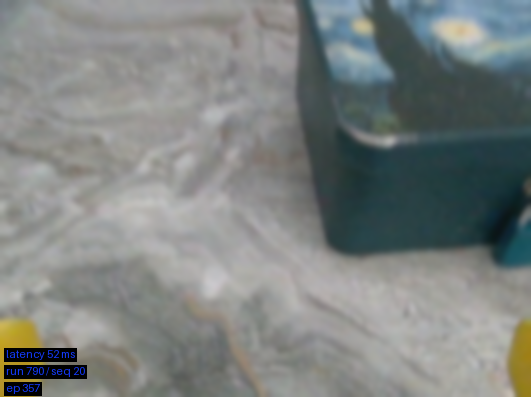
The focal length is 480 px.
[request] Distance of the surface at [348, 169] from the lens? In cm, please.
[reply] 17.1 cm
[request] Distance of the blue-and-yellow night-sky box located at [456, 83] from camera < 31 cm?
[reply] yes
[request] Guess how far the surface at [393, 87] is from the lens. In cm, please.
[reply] 17.2 cm
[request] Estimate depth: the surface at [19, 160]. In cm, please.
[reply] 25.2 cm
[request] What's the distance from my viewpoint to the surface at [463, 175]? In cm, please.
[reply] 17.4 cm
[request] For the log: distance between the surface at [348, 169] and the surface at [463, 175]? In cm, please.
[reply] 4.3 cm
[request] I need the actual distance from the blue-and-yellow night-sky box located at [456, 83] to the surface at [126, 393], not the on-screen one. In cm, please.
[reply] 16.7 cm
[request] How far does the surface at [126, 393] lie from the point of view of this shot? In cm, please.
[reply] 17.9 cm
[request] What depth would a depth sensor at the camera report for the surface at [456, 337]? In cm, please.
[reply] 19.2 cm
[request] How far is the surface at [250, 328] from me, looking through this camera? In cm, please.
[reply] 19.5 cm
